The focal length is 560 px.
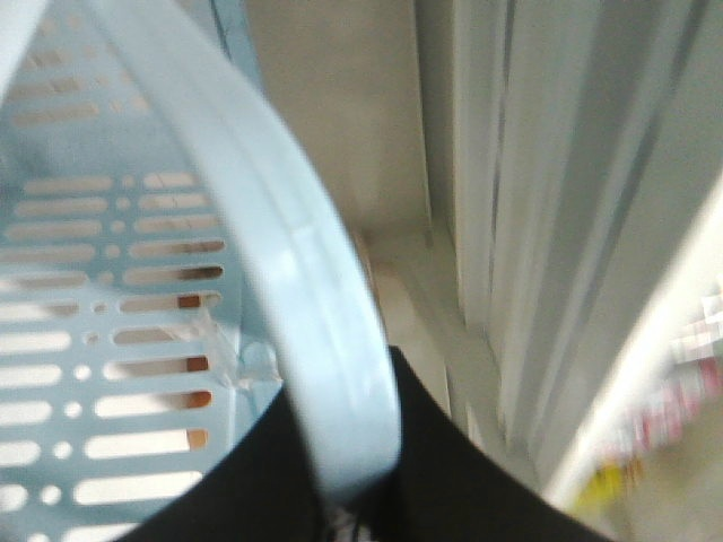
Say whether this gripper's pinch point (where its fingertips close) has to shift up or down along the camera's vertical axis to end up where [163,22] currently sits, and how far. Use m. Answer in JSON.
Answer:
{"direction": "up", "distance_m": 0.063}

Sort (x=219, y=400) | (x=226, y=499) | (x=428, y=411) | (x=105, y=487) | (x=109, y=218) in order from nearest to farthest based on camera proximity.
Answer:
(x=226, y=499), (x=428, y=411), (x=105, y=487), (x=219, y=400), (x=109, y=218)

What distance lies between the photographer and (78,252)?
1.015 ft

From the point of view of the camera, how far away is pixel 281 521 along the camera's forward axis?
0.200 feet

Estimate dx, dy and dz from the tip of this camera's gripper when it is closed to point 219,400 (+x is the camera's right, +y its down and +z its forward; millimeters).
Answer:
(-59, 40, 138)

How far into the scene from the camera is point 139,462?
23.2cm

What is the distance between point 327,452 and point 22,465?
22.1cm

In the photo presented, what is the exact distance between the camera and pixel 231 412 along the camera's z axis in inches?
10.20

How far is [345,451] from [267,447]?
0.01m

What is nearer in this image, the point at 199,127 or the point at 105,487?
the point at 199,127

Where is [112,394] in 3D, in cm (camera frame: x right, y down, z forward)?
(-10.5, 6.5, 25.1)

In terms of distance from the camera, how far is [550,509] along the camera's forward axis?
6.5cm

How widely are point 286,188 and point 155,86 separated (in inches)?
0.87

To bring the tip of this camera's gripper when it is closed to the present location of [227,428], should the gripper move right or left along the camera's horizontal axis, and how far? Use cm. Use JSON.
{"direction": "left", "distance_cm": 5.4}

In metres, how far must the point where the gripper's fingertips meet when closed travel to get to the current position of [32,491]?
0.19

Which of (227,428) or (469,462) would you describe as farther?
(227,428)

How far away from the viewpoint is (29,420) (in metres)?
0.25

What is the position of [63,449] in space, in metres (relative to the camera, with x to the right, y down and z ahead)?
(-0.120, 0.085, 0.240)

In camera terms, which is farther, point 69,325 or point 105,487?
point 69,325

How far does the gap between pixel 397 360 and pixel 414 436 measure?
0.072 ft

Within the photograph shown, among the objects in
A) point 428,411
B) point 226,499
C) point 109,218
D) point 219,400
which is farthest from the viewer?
point 109,218

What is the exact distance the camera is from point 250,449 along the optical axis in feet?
0.26

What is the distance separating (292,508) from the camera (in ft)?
0.21

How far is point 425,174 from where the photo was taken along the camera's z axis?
0.63 m

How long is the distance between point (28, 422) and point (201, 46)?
9.19 inches

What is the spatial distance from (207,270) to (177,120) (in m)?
0.23

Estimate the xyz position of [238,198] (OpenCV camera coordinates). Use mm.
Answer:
(-14, -7, 71)
